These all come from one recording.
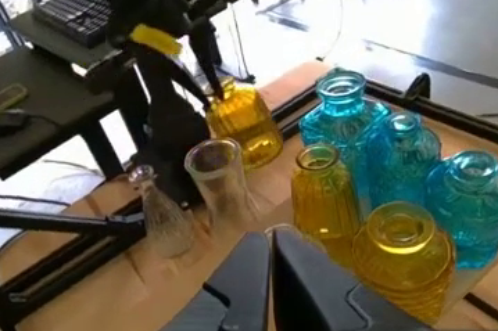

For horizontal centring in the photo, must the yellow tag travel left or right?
right
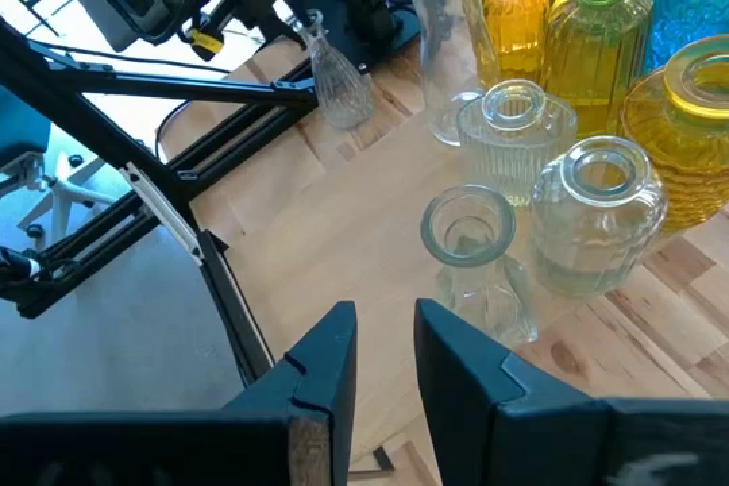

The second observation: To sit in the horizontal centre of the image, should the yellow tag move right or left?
right
